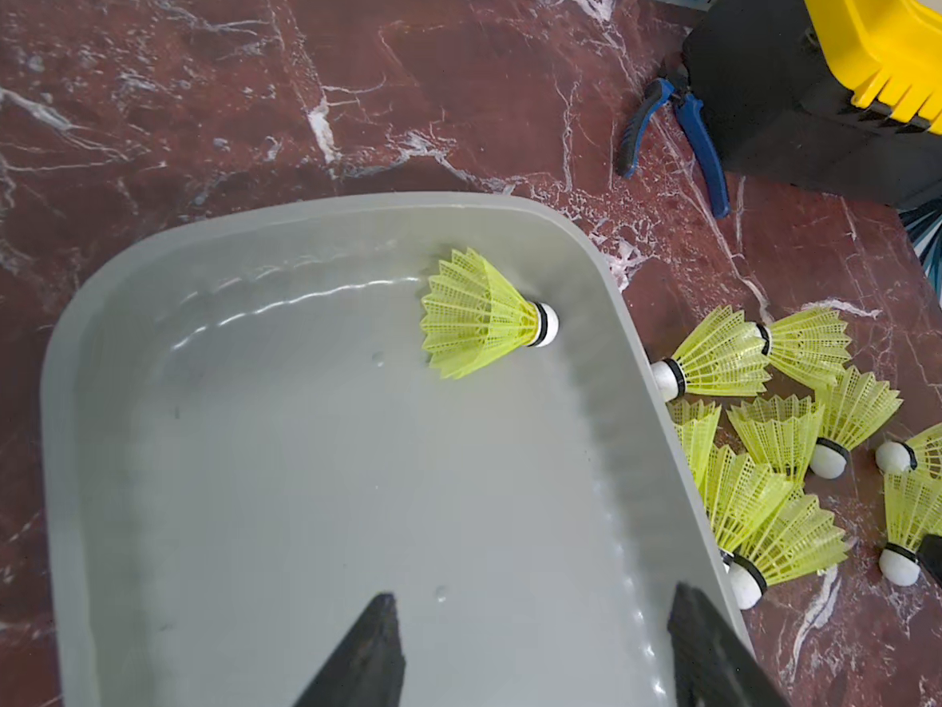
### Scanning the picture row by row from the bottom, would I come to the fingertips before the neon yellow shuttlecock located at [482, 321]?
yes

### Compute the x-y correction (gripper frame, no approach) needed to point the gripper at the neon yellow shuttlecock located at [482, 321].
left 28 mm, down 47 mm

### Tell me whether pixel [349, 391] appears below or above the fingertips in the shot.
above

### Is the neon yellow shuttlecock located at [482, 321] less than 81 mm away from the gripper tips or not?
no

